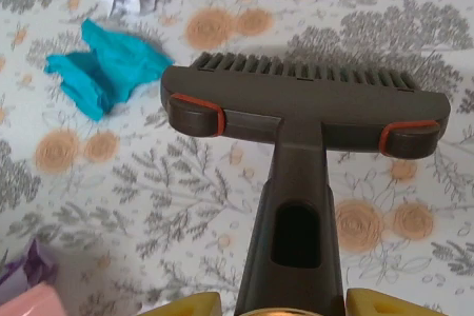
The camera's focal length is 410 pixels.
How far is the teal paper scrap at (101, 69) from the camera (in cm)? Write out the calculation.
Actual size ≈ 7.6 cm
Edge pixels: (71, 99), (135, 37)
Apparent size = √((135 − 71)² + (99 − 37)²) = 89 px
Depth = focal length × actual size / apparent size = 410 × 7.6 / 89 = 35.0 cm
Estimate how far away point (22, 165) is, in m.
0.356
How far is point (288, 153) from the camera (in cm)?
14.6
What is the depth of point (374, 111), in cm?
18.7
